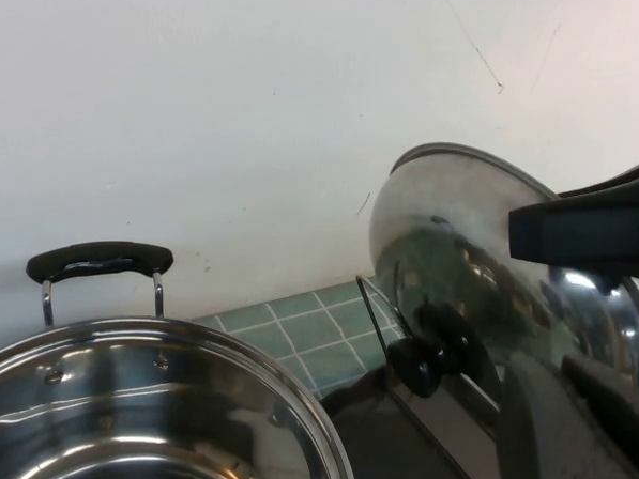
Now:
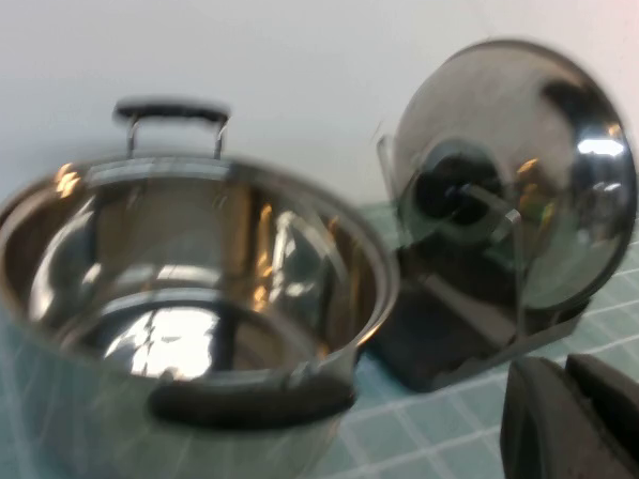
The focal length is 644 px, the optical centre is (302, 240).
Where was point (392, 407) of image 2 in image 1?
out of view
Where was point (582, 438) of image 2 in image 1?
on the gripper
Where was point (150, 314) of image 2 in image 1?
out of view
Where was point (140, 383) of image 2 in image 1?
out of view
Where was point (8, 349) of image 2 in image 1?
out of view
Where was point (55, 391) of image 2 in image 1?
out of view
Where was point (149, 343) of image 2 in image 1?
out of view
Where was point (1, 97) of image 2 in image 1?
out of view
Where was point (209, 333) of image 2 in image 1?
out of view
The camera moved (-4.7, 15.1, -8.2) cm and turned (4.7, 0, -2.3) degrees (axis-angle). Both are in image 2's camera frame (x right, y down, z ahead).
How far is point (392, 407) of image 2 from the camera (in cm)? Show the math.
Same point in image 1: out of view, so can't triangulate
Estimated depth ≈ 47.3 cm
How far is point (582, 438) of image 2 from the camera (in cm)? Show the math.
Same point in image 1: it moves with the camera, so can't triangulate
Estimated depth ≈ 8.3 cm
